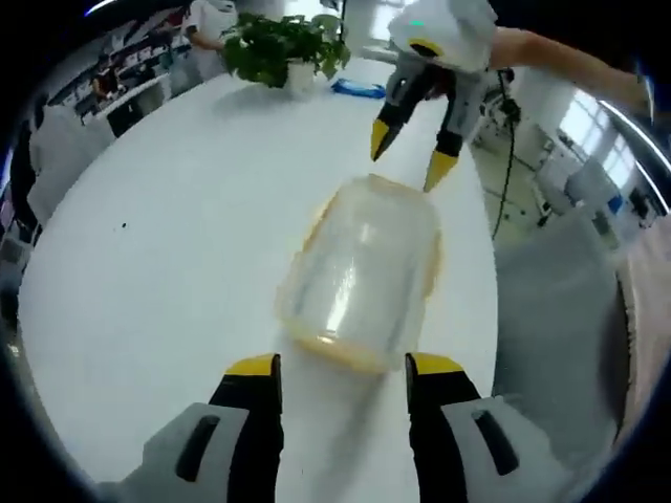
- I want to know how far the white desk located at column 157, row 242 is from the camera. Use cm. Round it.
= 23
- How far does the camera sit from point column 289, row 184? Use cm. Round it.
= 32
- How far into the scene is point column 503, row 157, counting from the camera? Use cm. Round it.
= 247
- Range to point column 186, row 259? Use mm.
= 229
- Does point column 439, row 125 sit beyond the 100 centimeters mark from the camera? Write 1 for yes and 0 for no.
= 0
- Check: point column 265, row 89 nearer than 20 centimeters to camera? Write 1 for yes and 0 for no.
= 0
